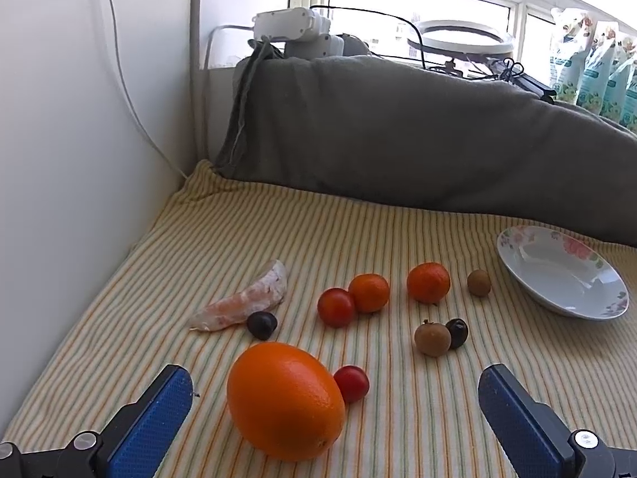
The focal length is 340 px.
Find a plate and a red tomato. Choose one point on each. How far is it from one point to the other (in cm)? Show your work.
Plate: at (563, 273), depth ≈ 35.3 cm
Red tomato: at (353, 381), depth ≈ 21.6 cm
Difference across the image ≈ 27.7 cm
Depth difference = 35.3 - 21.6 = 13.7 cm
Straight-line distance = √(difference across the image² + depth difference²) = √(27.7² + 13.7²) = 30.9 cm
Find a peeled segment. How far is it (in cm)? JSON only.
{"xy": [264, 293], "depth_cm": 28.0}
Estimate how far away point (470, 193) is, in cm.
44.0
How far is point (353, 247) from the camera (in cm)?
37.7
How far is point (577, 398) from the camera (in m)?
0.212
